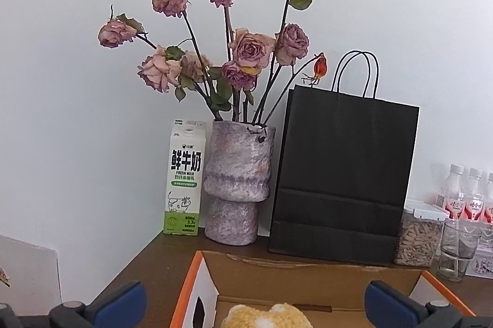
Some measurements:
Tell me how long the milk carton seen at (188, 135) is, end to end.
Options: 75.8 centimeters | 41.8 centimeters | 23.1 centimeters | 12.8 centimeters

23.1 centimeters

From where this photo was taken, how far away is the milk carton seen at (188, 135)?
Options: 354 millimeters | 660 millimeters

660 millimeters

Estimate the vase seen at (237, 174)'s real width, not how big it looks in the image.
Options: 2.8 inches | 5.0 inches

5.0 inches

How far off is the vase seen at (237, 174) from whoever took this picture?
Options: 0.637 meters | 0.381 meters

0.637 meters

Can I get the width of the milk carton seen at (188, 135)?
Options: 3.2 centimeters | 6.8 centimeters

6.8 centimeters

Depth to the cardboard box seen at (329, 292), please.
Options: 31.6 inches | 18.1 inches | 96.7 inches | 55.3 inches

18.1 inches

